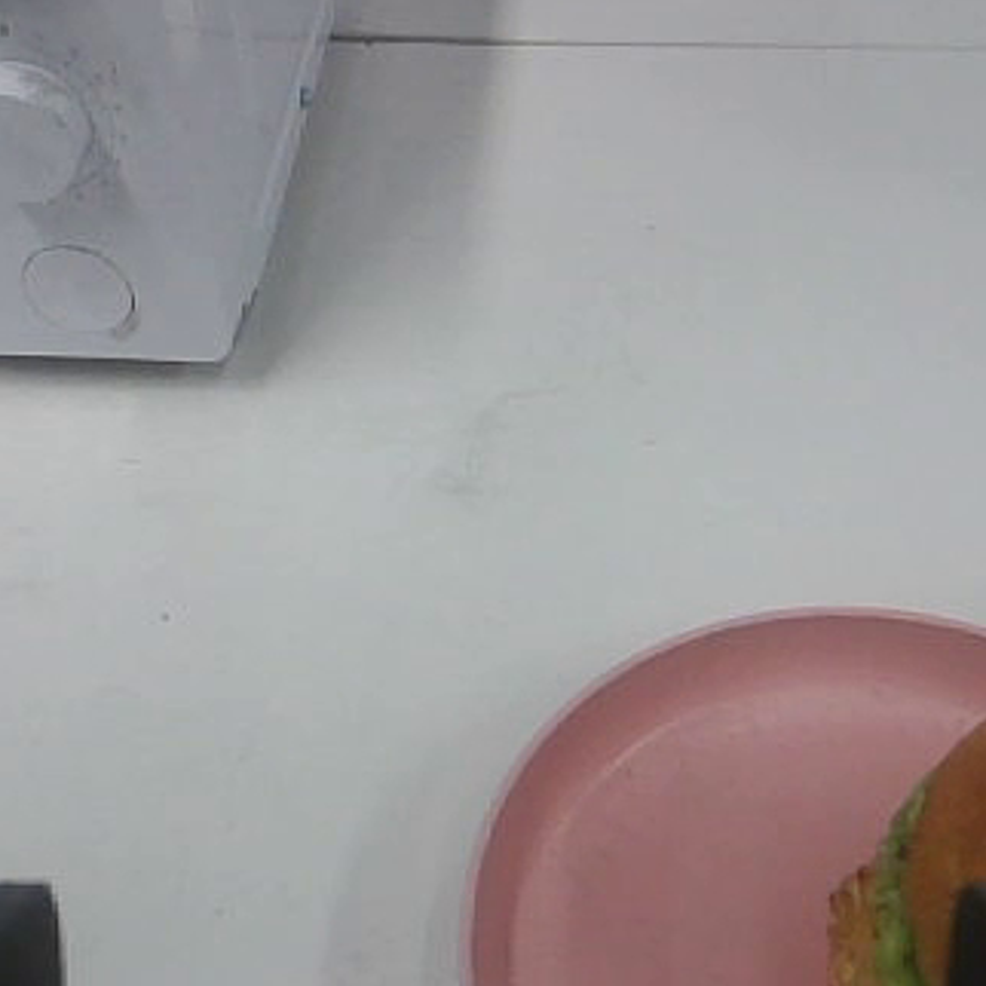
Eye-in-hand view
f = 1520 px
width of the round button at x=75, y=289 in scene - 3.5 cm
